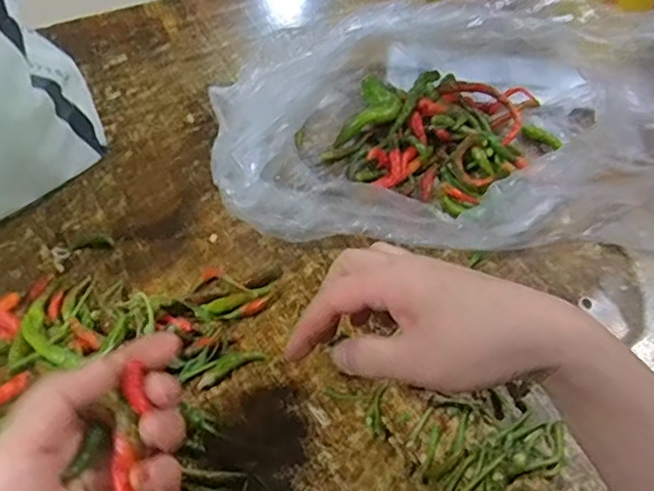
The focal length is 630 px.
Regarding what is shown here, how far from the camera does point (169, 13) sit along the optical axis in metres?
0.649

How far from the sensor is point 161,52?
0.611 m

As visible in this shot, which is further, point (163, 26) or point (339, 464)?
point (163, 26)

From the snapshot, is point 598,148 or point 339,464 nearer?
point 339,464

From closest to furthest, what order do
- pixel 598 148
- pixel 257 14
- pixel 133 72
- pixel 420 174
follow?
pixel 598 148 → pixel 420 174 → pixel 133 72 → pixel 257 14

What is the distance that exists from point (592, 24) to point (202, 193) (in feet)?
1.014

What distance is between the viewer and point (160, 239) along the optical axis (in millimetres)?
478

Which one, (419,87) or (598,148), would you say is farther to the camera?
(419,87)

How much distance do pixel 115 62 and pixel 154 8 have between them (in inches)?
3.75

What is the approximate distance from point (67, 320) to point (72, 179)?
139 mm

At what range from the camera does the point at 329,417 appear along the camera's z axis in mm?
400

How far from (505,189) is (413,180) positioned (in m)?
0.077

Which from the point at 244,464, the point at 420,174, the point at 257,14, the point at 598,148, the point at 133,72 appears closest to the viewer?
the point at 244,464

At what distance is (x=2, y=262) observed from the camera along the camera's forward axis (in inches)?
17.98

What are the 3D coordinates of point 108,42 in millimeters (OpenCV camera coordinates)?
(-213, -198, 614)

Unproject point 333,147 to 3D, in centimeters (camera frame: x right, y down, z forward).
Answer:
(0.6, -8.4, 53.7)

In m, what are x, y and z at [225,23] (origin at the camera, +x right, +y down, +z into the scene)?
(-0.105, -0.230, 0.647)

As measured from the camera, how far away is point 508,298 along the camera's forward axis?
301mm

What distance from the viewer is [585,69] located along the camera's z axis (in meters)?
0.429

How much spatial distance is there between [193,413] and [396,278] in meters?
0.152

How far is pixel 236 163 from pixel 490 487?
0.874 ft

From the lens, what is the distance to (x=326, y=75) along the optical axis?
0.419 m

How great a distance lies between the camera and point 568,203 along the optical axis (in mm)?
485
